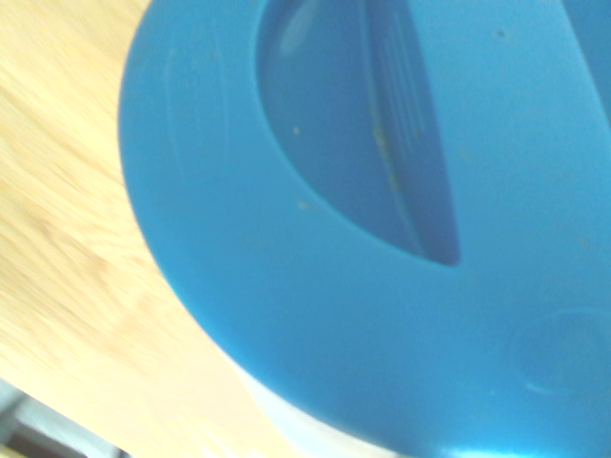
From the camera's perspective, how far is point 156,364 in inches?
15.38

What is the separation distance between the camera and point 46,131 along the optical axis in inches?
14.02

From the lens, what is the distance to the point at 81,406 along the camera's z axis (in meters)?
0.390

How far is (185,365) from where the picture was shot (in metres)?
0.394

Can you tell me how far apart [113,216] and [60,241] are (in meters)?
0.036

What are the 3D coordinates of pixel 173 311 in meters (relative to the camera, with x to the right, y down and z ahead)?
(-0.089, 0.058, 0.386)

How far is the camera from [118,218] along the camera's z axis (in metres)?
0.371

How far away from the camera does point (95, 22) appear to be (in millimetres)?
350

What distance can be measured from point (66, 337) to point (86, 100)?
15.3 cm

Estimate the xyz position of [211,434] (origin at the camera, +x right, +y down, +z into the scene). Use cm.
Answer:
(-6.6, 14.7, 40.5)

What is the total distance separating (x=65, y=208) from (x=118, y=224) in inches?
1.31

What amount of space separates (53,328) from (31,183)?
0.311 feet

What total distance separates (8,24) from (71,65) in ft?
0.134

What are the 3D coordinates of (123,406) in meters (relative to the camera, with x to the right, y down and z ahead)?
(-0.123, 0.124, 0.393)

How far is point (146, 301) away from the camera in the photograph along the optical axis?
0.382 metres

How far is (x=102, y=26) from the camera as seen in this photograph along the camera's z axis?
35.1 cm

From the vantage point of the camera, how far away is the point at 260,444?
41.1 centimetres

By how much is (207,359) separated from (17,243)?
142 mm
